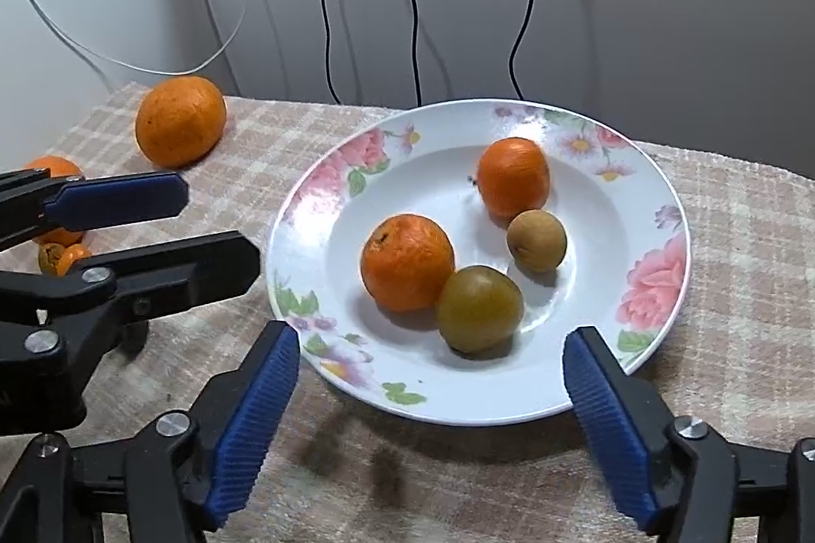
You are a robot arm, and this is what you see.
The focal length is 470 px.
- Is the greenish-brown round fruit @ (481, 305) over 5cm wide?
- no
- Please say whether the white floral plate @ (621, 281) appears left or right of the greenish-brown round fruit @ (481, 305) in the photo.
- right
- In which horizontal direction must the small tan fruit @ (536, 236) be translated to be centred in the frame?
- left
